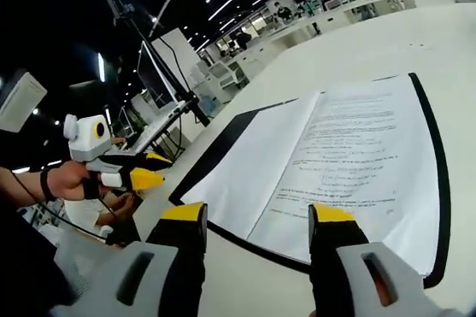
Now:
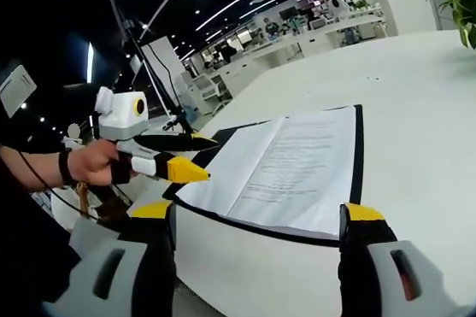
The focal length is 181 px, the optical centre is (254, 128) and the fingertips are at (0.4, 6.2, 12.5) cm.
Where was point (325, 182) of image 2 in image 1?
[403, 185]
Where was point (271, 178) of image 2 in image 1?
[314, 179]
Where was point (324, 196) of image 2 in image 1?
[407, 209]
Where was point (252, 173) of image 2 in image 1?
[283, 172]
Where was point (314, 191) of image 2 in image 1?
[389, 201]
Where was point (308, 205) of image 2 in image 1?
[387, 227]
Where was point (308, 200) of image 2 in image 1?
[382, 218]
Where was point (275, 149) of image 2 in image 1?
[314, 134]
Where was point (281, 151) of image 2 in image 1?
[323, 137]
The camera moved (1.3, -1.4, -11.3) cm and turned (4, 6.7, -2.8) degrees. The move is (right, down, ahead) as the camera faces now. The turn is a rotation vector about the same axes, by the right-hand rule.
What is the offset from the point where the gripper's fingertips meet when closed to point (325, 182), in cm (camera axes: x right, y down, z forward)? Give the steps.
Same point in image 1: (403, 185)
Lens distortion: too large to triangulate
Estimated depth ≈ 24.0 cm
Right of the camera ≈ 10.3 cm
Down from the camera ≈ 7.8 cm
From the fingertips = (right, down, depth) - fingertips = (10.3, 7.8, 24.0) - (0.4, 6.2, 12.5) = (9.9, 1.6, 11.5) cm
Between the fingers? no
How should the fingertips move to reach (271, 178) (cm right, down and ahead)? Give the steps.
Same point in image 1: (314, 179)
Lens distortion: too large to triangulate
Estimated depth ≈ 30.8 cm
Right of the camera ≈ 2.9 cm
Down from the camera ≈ 8.7 cm
From the fingertips = (right, down, depth) - fingertips = (2.9, 8.7, 30.8) - (0.4, 6.2, 12.5) = (2.5, 2.5, 18.3) cm
Between the fingers? no
